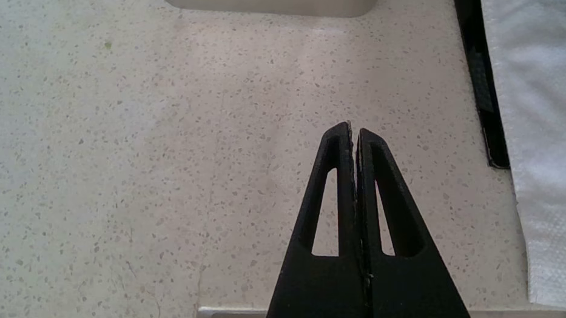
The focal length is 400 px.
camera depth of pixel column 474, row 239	0.270 m
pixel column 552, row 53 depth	0.318 m
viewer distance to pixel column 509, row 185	0.284 m
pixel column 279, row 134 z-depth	0.321 m
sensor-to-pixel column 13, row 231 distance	0.306 m
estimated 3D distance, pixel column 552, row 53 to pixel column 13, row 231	0.456 m
